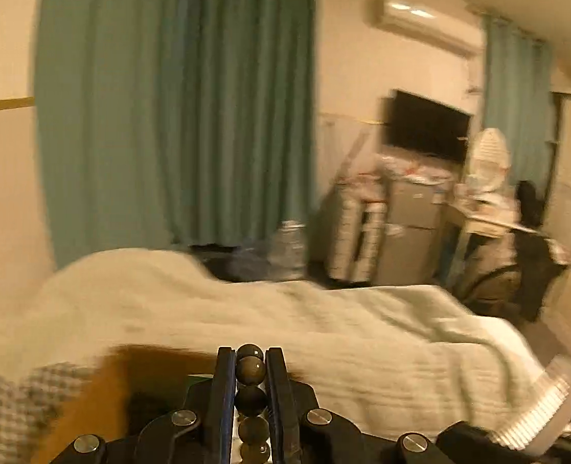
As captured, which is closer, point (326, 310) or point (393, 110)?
point (326, 310)

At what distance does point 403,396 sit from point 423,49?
94.51 inches

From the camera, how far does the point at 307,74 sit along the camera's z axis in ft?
6.503

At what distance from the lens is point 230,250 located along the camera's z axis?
92.51 inches

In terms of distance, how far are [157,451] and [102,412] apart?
11.55 inches

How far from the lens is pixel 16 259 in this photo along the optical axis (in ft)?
1.742

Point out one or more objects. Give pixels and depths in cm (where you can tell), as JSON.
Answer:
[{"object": "dark screen", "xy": [426, 127], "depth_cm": 207.6}, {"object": "dark bead bracelet", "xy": [252, 400]}]

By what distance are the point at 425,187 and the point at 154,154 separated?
1650 millimetres

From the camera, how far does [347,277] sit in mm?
2044

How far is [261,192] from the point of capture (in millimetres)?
2286

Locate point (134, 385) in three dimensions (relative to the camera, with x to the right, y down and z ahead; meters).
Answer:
(-0.181, 0.182, 0.314)

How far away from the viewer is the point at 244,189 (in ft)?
7.476

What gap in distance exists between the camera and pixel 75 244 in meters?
0.862

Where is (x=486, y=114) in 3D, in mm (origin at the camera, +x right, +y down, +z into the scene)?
(1622, -995, 2022)

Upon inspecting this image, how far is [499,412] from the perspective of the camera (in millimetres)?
386

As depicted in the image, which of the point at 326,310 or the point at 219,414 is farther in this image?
the point at 326,310

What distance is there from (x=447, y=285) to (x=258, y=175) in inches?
62.96

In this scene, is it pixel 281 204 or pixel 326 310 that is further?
pixel 281 204
